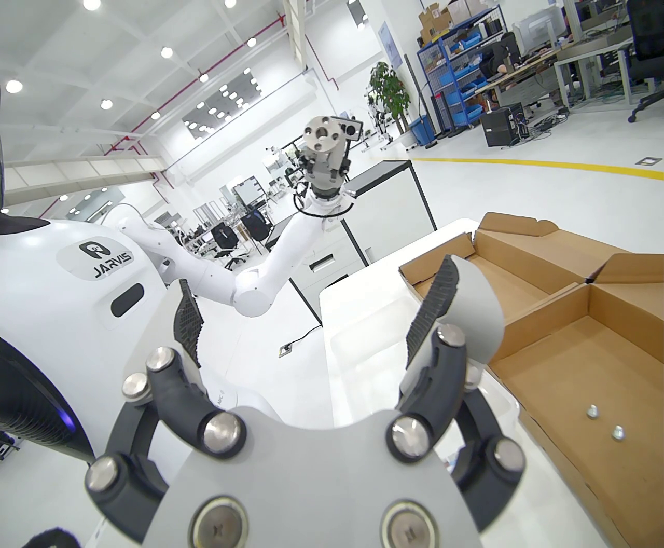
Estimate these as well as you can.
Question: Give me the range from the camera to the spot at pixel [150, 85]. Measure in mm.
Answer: around 4842 millimetres

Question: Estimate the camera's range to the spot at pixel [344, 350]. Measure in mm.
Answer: around 614 millimetres

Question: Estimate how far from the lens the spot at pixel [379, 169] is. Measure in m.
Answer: around 1.190 metres

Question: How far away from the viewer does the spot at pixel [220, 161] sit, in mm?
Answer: around 6143 millimetres

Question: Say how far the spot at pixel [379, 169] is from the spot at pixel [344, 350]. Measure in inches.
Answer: around 35.9 inches

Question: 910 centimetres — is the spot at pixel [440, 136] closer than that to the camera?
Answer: yes

